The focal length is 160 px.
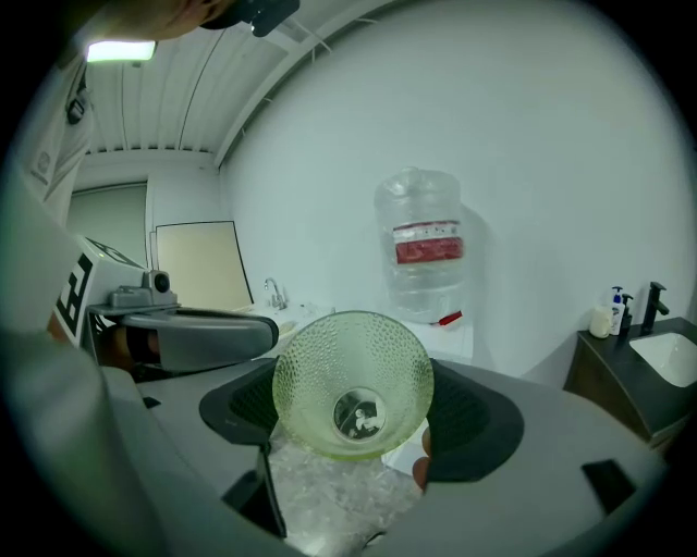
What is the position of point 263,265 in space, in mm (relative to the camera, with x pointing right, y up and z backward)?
(-789, 103, -1387)

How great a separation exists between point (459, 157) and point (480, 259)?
0.389 metres

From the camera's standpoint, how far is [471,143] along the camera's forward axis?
42.1 cm

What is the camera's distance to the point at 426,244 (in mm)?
380

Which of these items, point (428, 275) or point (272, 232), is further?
point (272, 232)

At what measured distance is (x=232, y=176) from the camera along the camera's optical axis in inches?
61.41

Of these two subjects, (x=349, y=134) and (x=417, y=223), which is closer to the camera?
(x=417, y=223)

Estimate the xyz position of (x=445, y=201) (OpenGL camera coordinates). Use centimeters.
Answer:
(24.5, 19.3, -36.4)

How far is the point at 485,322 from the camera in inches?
20.34

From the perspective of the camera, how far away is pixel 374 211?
709 millimetres

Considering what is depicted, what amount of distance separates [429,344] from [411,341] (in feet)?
1.268

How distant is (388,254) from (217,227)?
6.533 ft

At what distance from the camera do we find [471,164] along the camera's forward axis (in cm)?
44.5

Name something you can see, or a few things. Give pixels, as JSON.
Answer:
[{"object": "green glass cup", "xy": [352, 384]}]

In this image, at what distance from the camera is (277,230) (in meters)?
1.162

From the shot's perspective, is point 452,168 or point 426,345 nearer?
point 426,345

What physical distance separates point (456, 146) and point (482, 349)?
80.3 centimetres

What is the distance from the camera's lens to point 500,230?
439 mm
